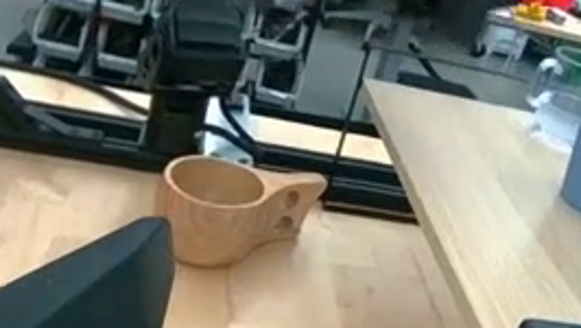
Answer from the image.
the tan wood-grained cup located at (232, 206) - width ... 8.3 centimetres
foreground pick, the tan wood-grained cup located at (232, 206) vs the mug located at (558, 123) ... The tan wood-grained cup
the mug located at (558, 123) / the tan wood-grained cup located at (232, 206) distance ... 30.9 centimetres
